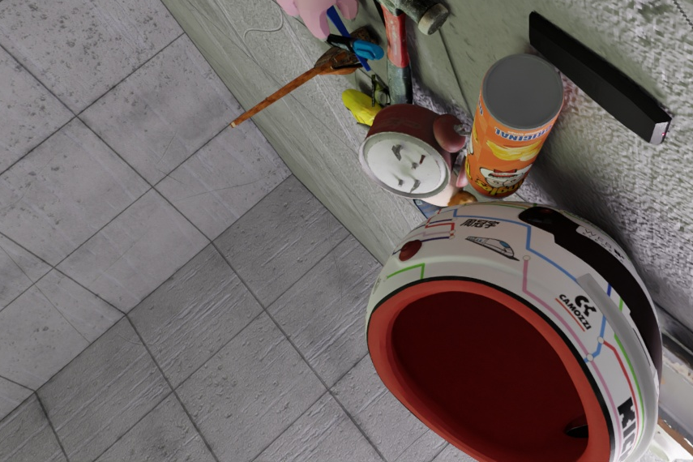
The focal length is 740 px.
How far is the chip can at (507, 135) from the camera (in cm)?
65.2
